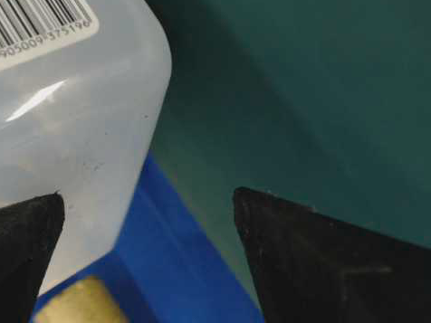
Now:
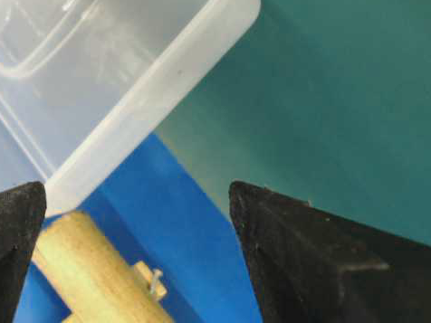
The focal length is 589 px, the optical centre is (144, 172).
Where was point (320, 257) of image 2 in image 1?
on the gripper
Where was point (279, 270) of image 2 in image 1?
on the gripper
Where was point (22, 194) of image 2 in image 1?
on the gripper
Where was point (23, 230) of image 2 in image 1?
on the gripper
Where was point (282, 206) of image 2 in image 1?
on the gripper
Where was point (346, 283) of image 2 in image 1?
on the gripper
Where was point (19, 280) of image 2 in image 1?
on the gripper
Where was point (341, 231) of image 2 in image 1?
on the gripper
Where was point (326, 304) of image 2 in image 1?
on the gripper
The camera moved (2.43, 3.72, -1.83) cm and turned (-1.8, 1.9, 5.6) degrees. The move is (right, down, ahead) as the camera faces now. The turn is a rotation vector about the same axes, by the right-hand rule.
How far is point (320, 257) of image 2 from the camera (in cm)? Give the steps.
In image 1: it moves with the camera, so can't triangulate
Estimated depth ≈ 10.0 cm
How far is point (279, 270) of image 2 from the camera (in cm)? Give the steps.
In image 1: it moves with the camera, so can't triangulate
Estimated depth ≈ 12.9 cm
